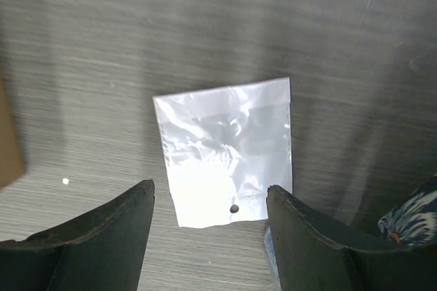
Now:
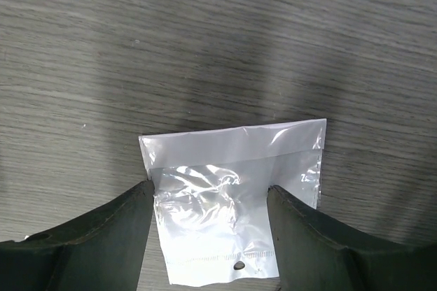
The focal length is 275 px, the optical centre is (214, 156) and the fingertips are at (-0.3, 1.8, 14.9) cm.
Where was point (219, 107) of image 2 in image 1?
[209, 67]
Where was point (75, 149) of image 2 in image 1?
[106, 104]
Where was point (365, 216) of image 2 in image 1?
[332, 157]
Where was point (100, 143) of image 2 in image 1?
[124, 99]
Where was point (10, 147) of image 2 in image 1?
[58, 103]
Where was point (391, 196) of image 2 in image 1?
[349, 139]
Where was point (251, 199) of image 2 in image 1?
[240, 145]
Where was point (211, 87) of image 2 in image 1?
[203, 52]
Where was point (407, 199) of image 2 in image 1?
[363, 141]
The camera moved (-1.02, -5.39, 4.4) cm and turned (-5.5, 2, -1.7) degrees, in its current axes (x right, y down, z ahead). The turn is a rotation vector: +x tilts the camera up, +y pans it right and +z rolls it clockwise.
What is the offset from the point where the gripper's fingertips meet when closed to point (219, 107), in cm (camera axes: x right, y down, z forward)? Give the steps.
In image 1: (209, 67)
Lens distortion: small
With the camera's turn undone = (209, 67) rotated by (5.5, -2, 1.7) degrees = (202, 36)
Parallax in y = 36 − 107 = -71 px
Pixels from centre = 36 − 156 = -120 px
Depth = (focal length × move down − pixels from centre × move ahead) ÷ parallax = (275 × (-5.39) − (-120) × 4.4) ÷ (-71) = (-1482.25 − (-528)) ÷ (-71) = -954.25 ÷ (-71) = 13.4 cm
Right of the camera = (x − centre x) × depth ÷ focal length = (219 − 214) × 13.4 ÷ 275 = 0.2 cm
Down from the camera = (y − centre y) × depth ÷ focal length = (107 − 156) × 13.4 ÷ 275 = -2.4 cm
From the fingertips = (right, down, depth) − fingertips = (0.2, -2.4, 13.4) − (-0.3, 1.8, 14.9) = (0.5, -4.2, -1.5) cm
Between the fingers? no
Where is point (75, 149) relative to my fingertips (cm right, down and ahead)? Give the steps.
In image 1: (106, 104)
Lens distortion: small
With the camera's turn undone = (106, 104) rotated by (5.5, -2, 1.7) degrees = (94, 72)
Parallax in y = 72 − 149 = -77 px
Pixels from centre = 72 − 156 = -84 px
Depth = (focal length × move down − pixels from centre × move ahead) ÷ parallax = (275 × (-5.39) − (-84) × 4.4) ÷ (-77) = (-1482.25 − (-369.6)) ÷ (-77) = -1112.65 ÷ (-77) = 14.5 cm
Right of the camera = (x − centre x) × depth ÷ focal length = (75 − 214) × 14.5 ÷ 275 = -7.3 cm
Down from the camera = (y − centre y) × depth ÷ focal length = (149 − 156) × 14.5 ÷ 275 = -0.4 cm
From the fingertips = (right, down, depth) − fingertips = (-7.3, -0.4, 14.5) − (-0.3, 1.8, 14.9) = (-7.0, -2.2, -0.4) cm
Between the fingers? no
